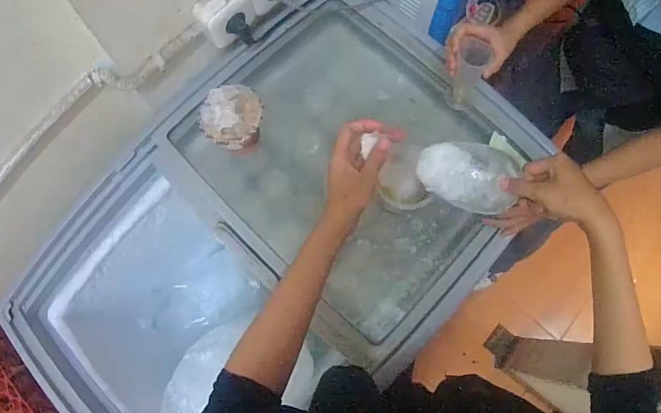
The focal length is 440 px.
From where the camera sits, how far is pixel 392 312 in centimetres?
62.8

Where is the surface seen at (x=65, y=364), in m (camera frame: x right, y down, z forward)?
(-0.469, 0.271, 0.625)

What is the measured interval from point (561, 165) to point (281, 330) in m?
0.36

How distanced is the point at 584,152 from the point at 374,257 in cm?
53.0

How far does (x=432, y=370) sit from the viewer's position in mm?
1331

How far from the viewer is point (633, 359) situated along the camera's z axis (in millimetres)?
343

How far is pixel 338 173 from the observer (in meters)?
0.52

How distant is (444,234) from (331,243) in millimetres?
225

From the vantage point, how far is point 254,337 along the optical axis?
44.0 cm

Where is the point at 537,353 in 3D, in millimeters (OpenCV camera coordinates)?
(678, 499, 1287)

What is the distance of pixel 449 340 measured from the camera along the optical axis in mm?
1372

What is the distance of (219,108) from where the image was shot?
570 millimetres

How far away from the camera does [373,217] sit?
652 millimetres

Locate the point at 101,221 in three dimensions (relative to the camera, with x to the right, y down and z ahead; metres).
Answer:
(-0.399, 0.026, 0.684)

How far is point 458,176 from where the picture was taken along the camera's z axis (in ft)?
1.74
